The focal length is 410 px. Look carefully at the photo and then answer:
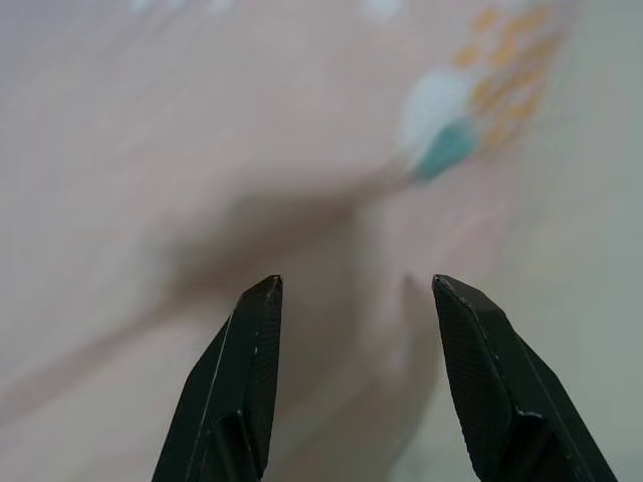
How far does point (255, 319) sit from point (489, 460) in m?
0.054

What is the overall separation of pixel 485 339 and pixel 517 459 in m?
0.022

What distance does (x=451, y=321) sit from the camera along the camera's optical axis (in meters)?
0.101

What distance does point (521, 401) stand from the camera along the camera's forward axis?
7.1 centimetres

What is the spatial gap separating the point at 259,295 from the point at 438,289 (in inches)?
1.93

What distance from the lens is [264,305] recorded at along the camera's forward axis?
3.68 inches

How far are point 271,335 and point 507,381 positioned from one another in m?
0.051

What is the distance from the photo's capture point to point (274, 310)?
104mm

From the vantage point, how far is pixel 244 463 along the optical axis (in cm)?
7.6

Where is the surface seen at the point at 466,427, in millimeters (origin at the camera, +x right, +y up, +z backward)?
(32, -42, -89)

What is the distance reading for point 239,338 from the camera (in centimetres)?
8.4

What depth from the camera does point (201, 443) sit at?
66 millimetres

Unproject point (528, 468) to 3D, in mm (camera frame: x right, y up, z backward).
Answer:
(37, -42, -73)

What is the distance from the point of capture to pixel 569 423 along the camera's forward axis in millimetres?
68

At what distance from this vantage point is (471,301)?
0.094m

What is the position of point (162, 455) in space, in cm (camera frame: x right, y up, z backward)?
(-2.6, -3.6, -6.6)
